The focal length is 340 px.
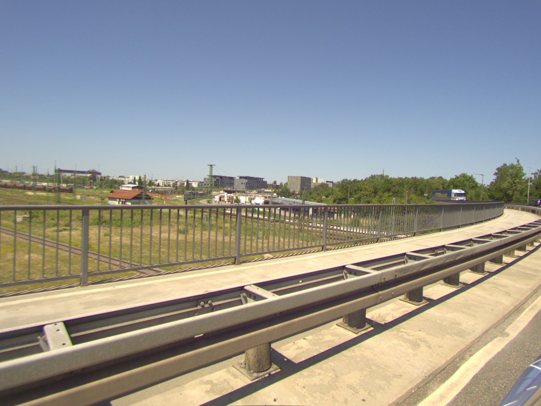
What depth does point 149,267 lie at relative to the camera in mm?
39966

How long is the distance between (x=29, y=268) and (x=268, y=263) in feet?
86.6

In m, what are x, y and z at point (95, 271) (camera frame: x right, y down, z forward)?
(-18.32, 6.94, 35.36)

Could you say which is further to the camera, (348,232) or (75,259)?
(75,259)

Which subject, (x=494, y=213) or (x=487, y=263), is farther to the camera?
(x=494, y=213)

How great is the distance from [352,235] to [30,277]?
34974mm

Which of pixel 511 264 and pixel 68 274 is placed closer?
pixel 511 264

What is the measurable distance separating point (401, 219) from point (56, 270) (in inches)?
1444

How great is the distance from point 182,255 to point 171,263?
4.17 m

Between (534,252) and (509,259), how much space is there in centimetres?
184

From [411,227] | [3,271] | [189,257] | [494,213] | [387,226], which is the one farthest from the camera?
[189,257]

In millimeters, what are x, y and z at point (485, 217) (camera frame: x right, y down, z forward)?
(11111, 700, 17320)

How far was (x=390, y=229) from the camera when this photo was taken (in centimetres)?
915

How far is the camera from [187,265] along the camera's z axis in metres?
39.8

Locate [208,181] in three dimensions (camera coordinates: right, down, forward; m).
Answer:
(-13.94, -4.63, 75.67)

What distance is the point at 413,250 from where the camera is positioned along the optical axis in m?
7.89

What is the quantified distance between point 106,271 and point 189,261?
959cm

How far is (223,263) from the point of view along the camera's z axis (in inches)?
1629

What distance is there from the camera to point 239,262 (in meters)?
42.8

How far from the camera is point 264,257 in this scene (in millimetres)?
44165

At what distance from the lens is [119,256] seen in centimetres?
4409

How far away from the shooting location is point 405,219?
9.86m

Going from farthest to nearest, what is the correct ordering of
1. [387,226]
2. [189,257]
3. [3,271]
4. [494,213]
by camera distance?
[189,257], [3,271], [494,213], [387,226]
